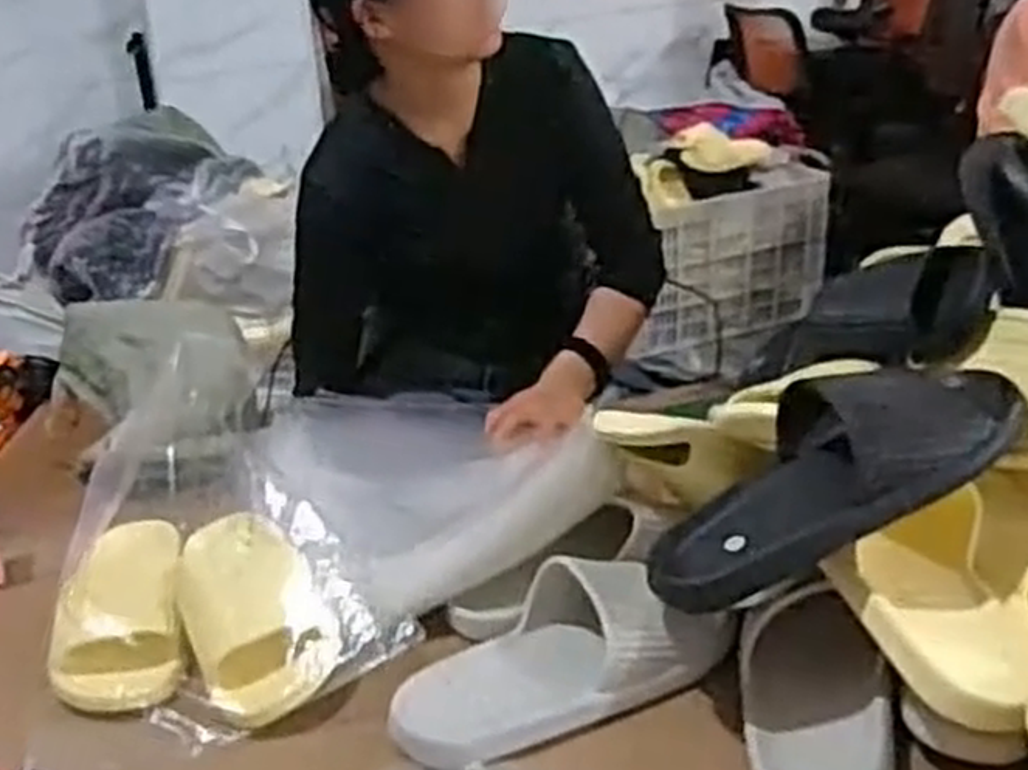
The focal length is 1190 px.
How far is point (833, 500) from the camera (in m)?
0.762
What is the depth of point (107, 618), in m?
0.936
